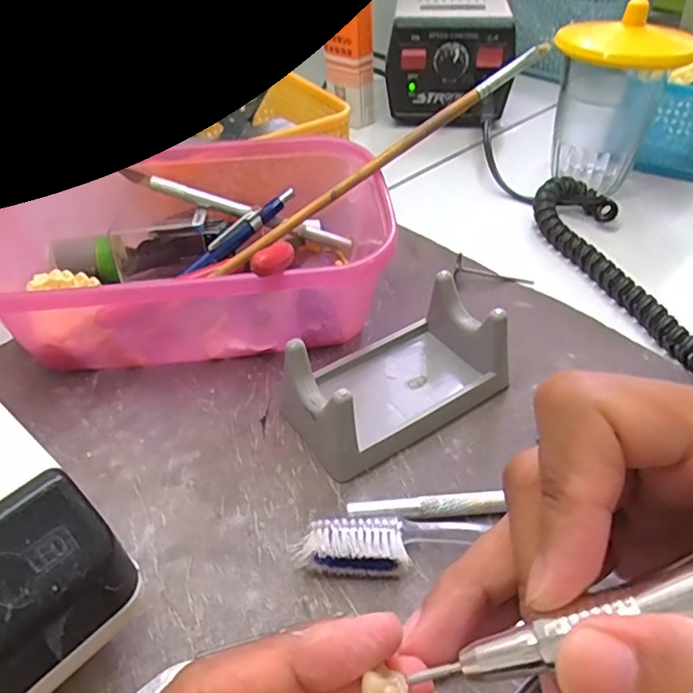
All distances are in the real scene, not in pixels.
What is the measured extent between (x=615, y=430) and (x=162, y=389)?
0.715 feet

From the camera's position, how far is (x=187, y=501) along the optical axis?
23.8 cm

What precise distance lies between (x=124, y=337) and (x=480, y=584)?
0.660 ft

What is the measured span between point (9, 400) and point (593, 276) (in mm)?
314

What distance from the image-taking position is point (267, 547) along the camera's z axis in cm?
22.2

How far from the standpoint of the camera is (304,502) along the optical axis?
236 millimetres

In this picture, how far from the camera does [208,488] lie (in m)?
0.242

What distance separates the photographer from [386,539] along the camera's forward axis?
0.688 ft

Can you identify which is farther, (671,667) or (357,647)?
(357,647)

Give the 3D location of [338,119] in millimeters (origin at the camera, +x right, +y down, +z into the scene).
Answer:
(-5, -140, 364)

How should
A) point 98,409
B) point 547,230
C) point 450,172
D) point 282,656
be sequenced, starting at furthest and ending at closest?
point 450,172 > point 547,230 > point 98,409 > point 282,656

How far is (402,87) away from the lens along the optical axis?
489mm

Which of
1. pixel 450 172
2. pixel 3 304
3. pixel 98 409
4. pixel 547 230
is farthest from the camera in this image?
pixel 450 172

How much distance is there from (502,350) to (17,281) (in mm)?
239

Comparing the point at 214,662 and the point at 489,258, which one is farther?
the point at 489,258

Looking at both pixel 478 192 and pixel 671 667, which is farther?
pixel 478 192

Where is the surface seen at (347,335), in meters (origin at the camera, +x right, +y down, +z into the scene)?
(0.001, -0.005, 0.300)

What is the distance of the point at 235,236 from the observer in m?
0.317

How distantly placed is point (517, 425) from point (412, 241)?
0.502 feet

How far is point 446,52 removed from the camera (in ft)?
1.526

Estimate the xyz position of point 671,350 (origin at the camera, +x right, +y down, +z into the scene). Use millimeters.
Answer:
(161, 2, 294)

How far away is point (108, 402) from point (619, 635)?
0.782ft

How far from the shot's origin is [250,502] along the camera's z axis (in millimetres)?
237
